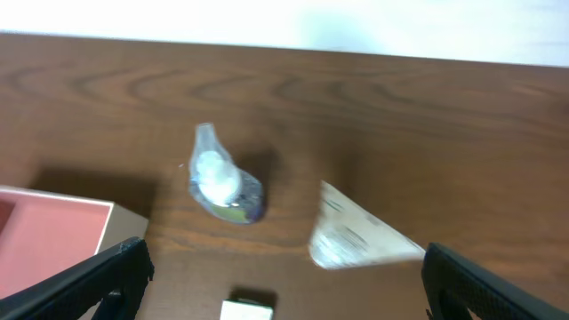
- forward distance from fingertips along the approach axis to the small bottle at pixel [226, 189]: 16.8 centimeters
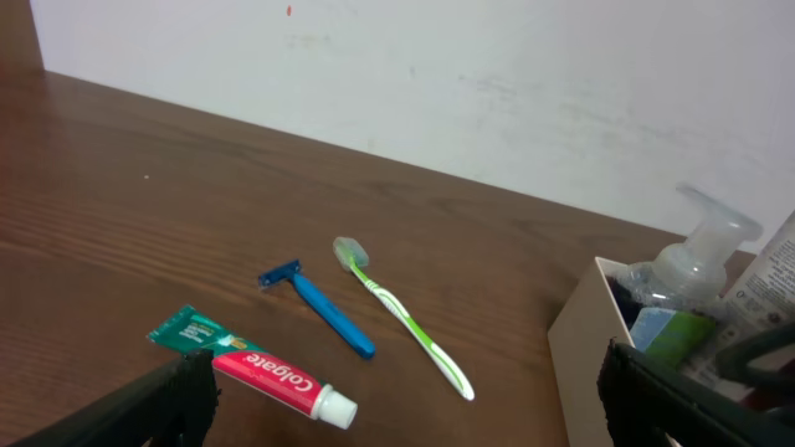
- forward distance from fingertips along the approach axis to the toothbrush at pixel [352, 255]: 25.5 centimeters
